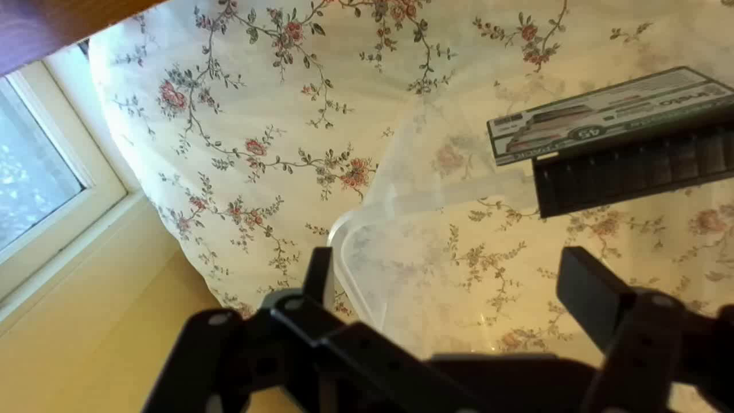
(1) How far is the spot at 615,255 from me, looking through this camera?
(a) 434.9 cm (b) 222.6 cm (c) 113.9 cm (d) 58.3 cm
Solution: d
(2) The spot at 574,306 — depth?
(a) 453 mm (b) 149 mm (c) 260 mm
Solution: b
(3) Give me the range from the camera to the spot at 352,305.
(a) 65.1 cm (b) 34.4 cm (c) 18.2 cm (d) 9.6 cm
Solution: a
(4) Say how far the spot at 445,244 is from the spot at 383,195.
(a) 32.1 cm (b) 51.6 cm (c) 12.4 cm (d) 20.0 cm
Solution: c
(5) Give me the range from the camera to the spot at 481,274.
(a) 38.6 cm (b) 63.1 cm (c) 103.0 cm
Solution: b
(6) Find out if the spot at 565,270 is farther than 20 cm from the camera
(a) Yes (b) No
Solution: b
